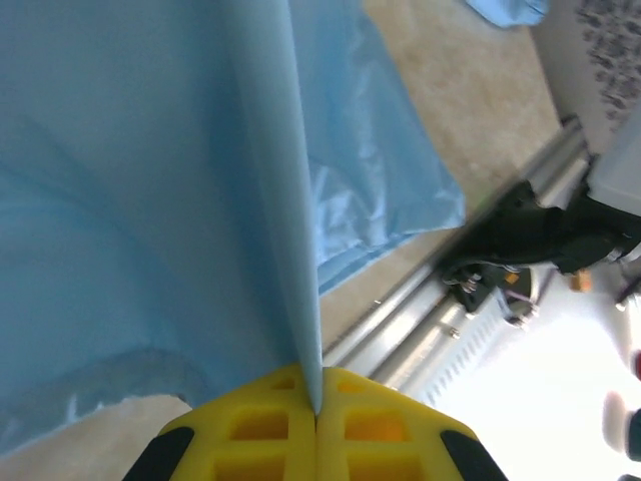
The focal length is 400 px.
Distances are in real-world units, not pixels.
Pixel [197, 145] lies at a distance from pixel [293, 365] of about 5.8 in.
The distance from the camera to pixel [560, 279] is 20.9 in.
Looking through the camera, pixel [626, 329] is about 25.5 in away.
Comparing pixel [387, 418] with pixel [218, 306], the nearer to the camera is pixel [387, 418].
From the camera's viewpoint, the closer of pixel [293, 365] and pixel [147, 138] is pixel [293, 365].
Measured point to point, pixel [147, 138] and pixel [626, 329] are 30.6 in apart.
